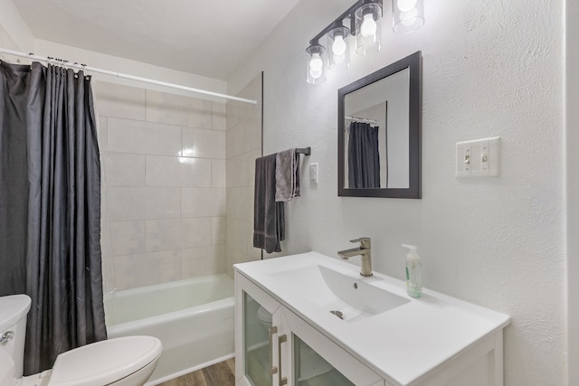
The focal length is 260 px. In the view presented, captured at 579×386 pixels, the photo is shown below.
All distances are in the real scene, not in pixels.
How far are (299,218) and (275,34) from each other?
4.26 ft

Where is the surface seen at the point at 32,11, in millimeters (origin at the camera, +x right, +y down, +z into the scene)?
(-1624, -1147, 1611)

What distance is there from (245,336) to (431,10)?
1.49 m

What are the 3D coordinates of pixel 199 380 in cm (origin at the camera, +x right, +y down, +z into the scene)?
(-59, 122, 166)

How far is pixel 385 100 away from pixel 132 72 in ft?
7.45

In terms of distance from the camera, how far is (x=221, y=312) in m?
1.80

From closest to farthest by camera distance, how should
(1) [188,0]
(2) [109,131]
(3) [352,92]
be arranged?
1. (3) [352,92]
2. (1) [188,0]
3. (2) [109,131]

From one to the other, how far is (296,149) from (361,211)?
1.76 ft

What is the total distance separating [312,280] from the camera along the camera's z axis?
118cm

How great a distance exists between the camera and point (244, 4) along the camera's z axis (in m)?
1.57

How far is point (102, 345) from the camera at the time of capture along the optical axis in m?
1.35

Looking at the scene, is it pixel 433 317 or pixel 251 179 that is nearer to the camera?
pixel 433 317

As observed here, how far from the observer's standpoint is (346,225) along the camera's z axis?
122 cm

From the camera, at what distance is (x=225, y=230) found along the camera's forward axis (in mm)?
2650

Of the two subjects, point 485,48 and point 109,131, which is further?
point 109,131

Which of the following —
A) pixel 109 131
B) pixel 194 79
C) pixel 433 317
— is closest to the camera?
pixel 433 317

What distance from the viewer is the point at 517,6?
2.24 ft

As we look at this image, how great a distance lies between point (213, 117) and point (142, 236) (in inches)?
51.9

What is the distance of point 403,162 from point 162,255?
7.29 ft

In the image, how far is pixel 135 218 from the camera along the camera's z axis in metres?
2.24

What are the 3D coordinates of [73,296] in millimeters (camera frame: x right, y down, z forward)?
(-1200, 579, 1421)

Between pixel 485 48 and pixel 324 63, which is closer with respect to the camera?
pixel 485 48

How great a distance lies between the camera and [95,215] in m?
1.46
